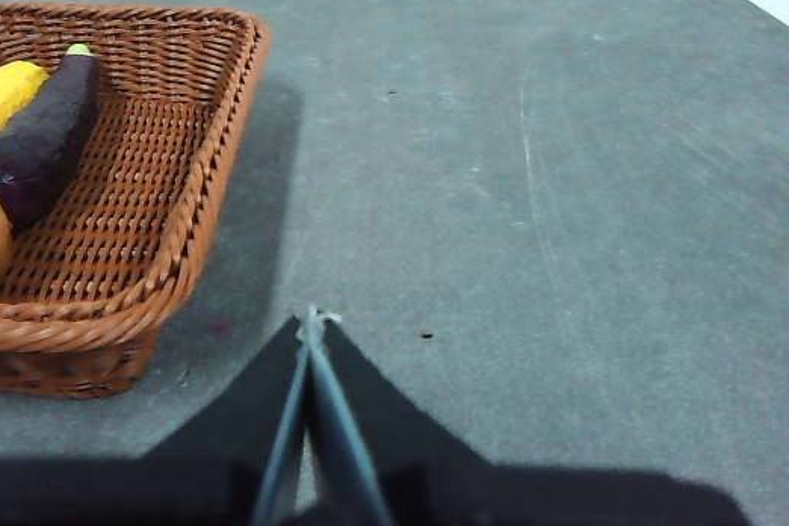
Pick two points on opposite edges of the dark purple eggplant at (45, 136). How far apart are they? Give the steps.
Actual size ≈ 4.0 cm
Endpoints: (18, 112), (76, 164)
Size in the image = √((76 - 18)² + (164 - 112)²) = 78 px
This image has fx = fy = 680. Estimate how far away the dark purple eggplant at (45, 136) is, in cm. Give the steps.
Distance = focal length · actual size / size in the image = 680 · 4.0 / 78 = 34.9 cm
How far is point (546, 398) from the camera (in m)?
0.269
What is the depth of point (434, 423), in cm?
8.9
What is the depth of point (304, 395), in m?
0.107
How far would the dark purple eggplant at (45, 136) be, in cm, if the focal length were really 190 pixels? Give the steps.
Distance = focal length · actual size / size in the image = 190 · 4.0 / 78 = 9.7 cm
